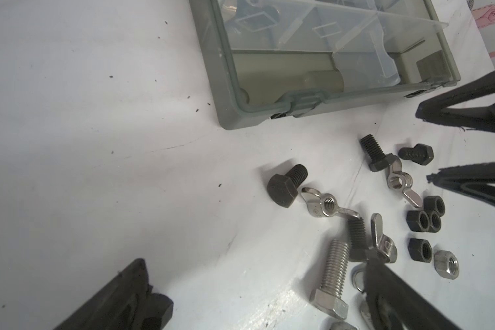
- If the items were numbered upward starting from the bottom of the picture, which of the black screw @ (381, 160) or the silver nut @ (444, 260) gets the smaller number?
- the silver nut
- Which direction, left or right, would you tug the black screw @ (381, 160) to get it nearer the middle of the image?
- left
